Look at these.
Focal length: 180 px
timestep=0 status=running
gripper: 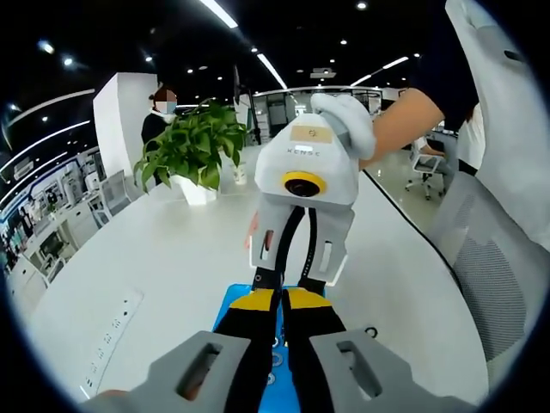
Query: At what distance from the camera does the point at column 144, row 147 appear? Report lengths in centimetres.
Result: 46.2
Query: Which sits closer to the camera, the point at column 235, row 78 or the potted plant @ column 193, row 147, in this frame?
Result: potted plant @ column 193, row 147
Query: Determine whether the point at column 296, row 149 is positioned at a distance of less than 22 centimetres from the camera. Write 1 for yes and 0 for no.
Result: 1
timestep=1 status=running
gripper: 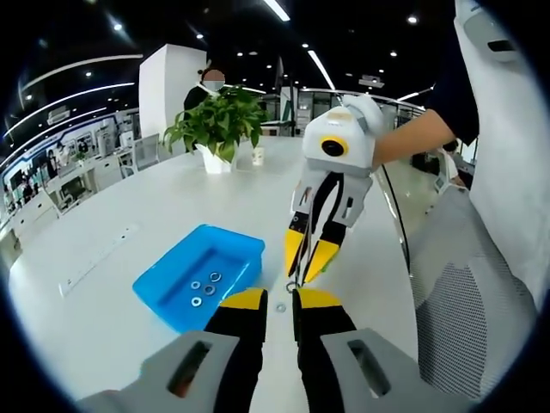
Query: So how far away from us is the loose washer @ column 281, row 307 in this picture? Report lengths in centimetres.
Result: 21.6
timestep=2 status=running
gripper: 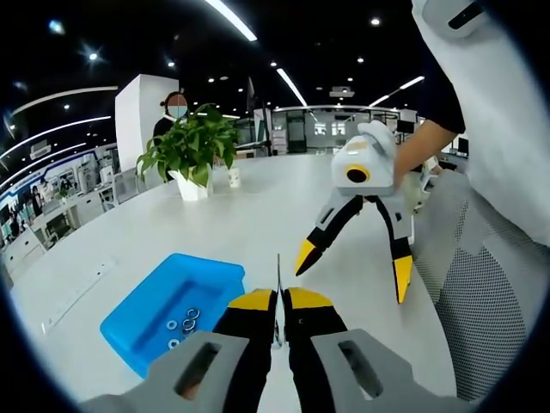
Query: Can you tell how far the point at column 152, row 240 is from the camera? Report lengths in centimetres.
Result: 36.5
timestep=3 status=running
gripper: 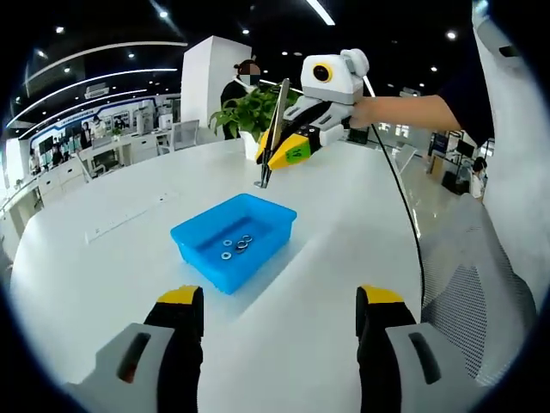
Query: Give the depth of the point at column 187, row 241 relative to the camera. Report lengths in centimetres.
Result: 25.6
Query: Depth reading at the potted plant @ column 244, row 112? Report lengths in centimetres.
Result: 62.6
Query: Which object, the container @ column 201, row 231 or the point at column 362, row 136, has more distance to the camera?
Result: point at column 362, row 136
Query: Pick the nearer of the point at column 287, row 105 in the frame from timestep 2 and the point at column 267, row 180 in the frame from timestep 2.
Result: point at column 267, row 180 in the frame from timestep 2
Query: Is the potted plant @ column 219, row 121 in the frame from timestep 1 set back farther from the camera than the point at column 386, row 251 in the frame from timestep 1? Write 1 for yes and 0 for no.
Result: 1
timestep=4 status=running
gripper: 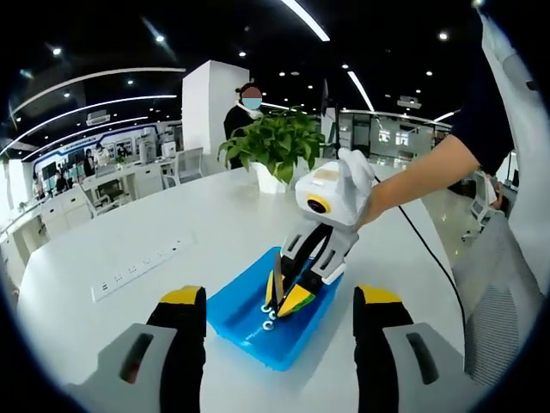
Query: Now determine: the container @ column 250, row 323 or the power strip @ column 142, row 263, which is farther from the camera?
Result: power strip
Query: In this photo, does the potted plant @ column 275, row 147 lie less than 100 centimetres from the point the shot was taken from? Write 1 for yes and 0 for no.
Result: 1
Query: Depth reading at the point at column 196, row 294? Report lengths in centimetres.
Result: 9.0
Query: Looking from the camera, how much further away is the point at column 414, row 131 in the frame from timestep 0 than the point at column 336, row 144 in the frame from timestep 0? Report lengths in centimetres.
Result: 8.8
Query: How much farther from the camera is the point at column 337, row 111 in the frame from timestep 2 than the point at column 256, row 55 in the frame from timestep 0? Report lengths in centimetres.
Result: 196.9
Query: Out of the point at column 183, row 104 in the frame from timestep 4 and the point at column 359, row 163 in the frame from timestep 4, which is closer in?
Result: point at column 359, row 163 in the frame from timestep 4
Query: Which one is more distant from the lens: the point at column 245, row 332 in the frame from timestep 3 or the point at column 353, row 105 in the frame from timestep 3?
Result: point at column 353, row 105 in the frame from timestep 3
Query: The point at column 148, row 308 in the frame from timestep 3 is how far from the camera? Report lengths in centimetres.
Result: 16.2
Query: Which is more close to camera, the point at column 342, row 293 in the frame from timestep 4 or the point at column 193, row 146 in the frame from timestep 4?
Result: point at column 342, row 293 in the frame from timestep 4
